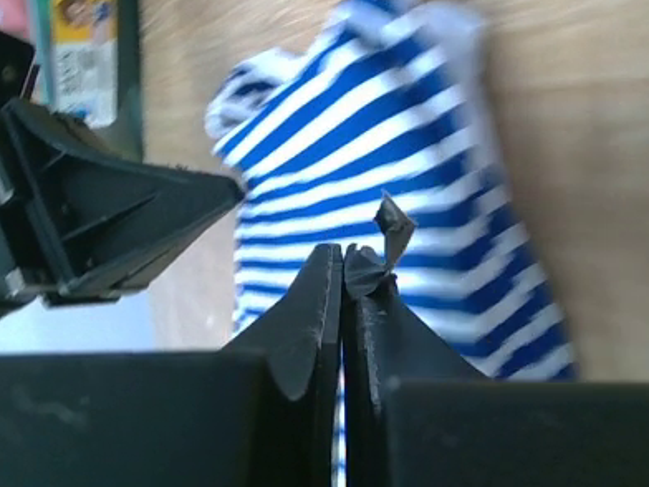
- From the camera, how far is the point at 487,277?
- ~14.4 cm
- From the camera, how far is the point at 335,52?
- ~15.8 cm
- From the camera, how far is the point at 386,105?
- ~15.2 cm
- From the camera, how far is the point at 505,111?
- ~15.0 cm
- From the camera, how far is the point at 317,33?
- ~23.8 cm
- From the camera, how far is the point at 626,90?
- ~11.7 cm
